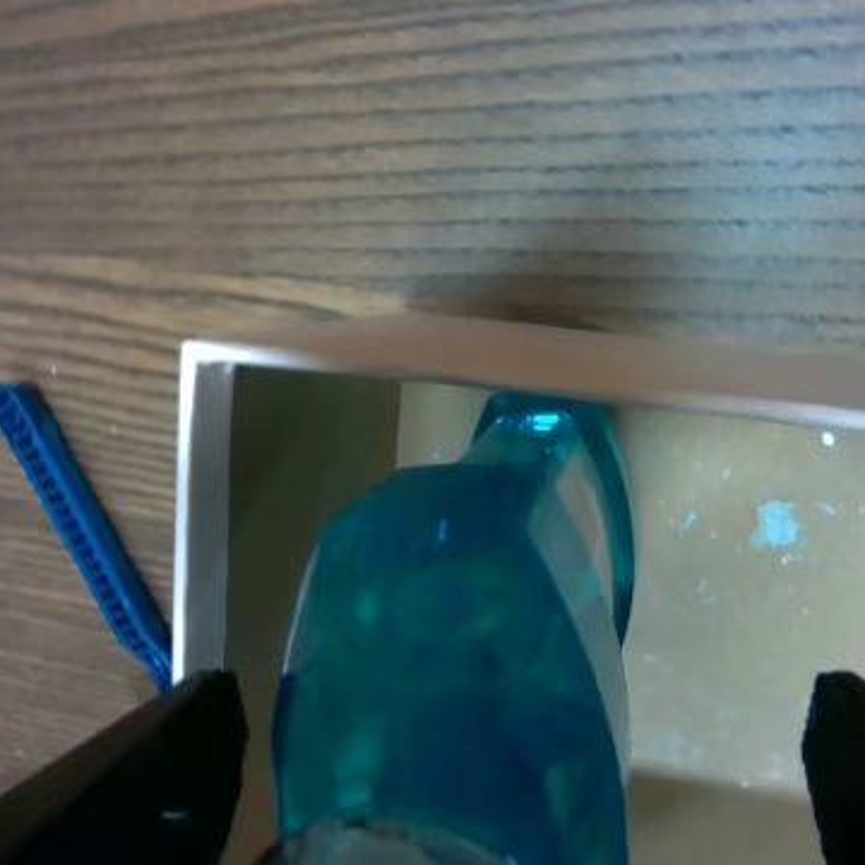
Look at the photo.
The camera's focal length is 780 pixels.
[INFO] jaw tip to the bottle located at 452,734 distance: 1.0 inches
